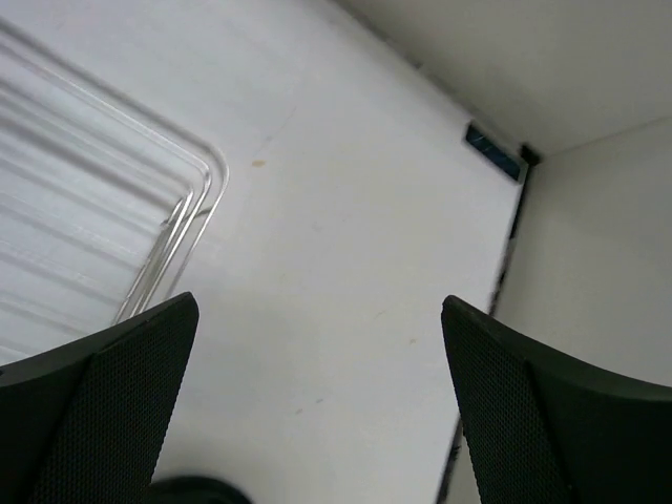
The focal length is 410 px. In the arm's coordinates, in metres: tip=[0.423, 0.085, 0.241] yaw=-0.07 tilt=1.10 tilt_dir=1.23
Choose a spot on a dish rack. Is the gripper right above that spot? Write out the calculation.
Dish rack: at (110, 191)
Where the gripper would land: (207, 312)
Error right in the image ≈ -0.080 m
Error up in the image ≈ 0.093 m
Image right, in the arm's axes = (cos(yaw), sin(yaw)) = (cos(-0.07), sin(-0.07)) = (0.998, -0.070)
Image up, in the arm's axes = (-sin(yaw), cos(yaw)) = (0.070, 0.998)
Move = error right × image right + error up × image up = -0.080 × (0.998, -0.070) + 0.093 × (0.070, 0.998) = (-0.073, 0.098) m
New position = tip + move = (0.423, 0.085) + (-0.073, 0.098) = (0.350, 0.183) m
Distance to move = √((-0.073)² + 0.098²) = 0.122 m
Lined up (within 0.02 m)? 0.122 ≥ 0.02, so no
